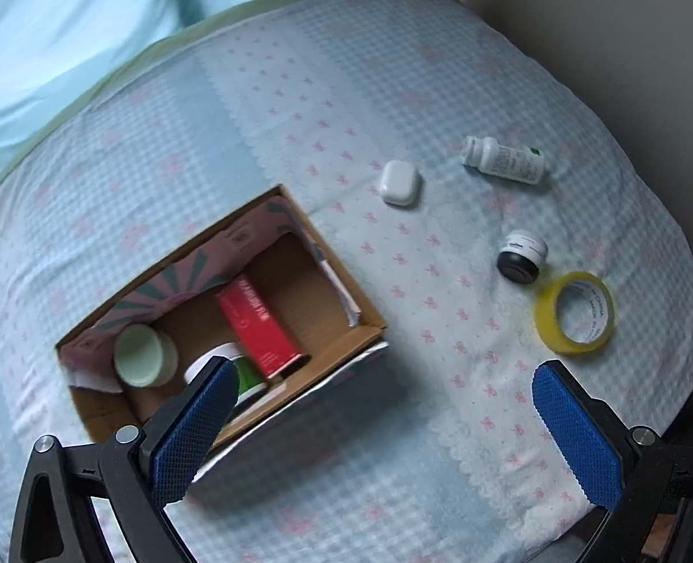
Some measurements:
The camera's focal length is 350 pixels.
camera to the yellow tape roll seen at (574, 311) distance pls Answer: 36.8 centimetres.
Distance of the point at (397, 290) relative to the white bottle seen at (503, 159)? Answer: 21.2 centimetres.
For the log: distance between the yellow tape roll seen at (574, 311) and the red carton seen at (256, 325)? Answer: 37.3 centimetres.
Which has more distance from the camera: the white earbud case seen at (399, 182) or the small black-lidded jar seen at (522, 256)? Answer: The white earbud case.
How much is the distance from the pale green jar seen at (144, 356) to the small black-lidded jar seen at (522, 256)? Answer: 43.0 centimetres.
Next, the distance between the point at (184, 351) and the white earbud case seen at (399, 182). Answer: 32.5 centimetres.
Estimate, in the real 3D scene, the distance from the point at (337, 406) to the point at (293, 486). Answer: 10.8 centimetres.
